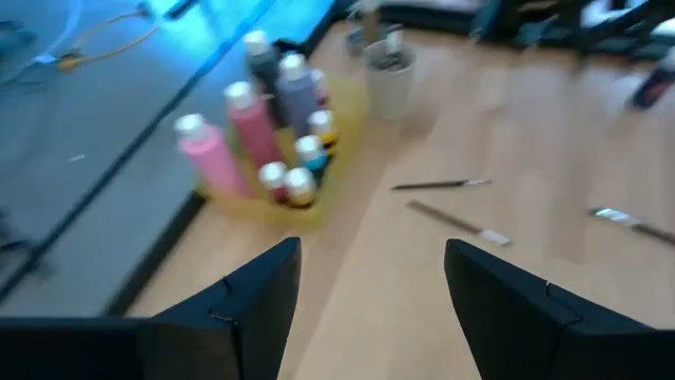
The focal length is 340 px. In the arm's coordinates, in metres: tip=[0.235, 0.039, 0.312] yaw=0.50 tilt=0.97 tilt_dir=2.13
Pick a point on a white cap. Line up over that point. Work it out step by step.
White cap: at (239, 95)
Where the gripper would land: below the picture
Error right in the picture ≈ -0.147 m
Error up in the picture ≈ 0.290 m
Picture right, in the arm's axes = (cos(yaw), sin(yaw)) = (cos(0.50), sin(0.50)) = (0.878, 0.479)
Picture up, in the arm's axes = (-sin(yaw), cos(yaw)) = (-0.479, 0.878)
Move = error right · picture right + error up · picture up = -0.147 · (0.878, 0.479) + 0.290 · (-0.479, 0.878) = (-0.268, 0.184) m
New position = tip + move = (0.235, 0.039) + (-0.268, 0.184) = (-0.033, 0.223) m
Distance to move = √((-0.268)² + 0.184²) = 0.325 m
Already lined up (within 0.02 m)? 0.325 ≥ 0.02, so no
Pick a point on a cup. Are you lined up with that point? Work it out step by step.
Cup: at (390, 82)
Where the gripper would land: below the picture
Error right in the picture ≈ 0.045 m
Error up in the picture ≈ 0.381 m
Picture right, in the arm's axes = (cos(yaw), sin(yaw)) = (cos(0.50), sin(0.50)) = (0.878, 0.479)
Picture up, in the arm's axes = (-sin(yaw), cos(yaw)) = (-0.479, 0.878)
Move = error right · picture right + error up · picture up = 0.045 · (0.878, 0.479) + 0.381 · (-0.479, 0.878) = (-0.143, 0.356) m
New position = tip + move = (0.235, 0.039) + (-0.143, 0.356) = (0.092, 0.395) m
Distance to move = √((-0.143)² + 0.356²) = 0.384 m
Lined up (within 0.02 m)? 0.384 ≥ 0.02, so no
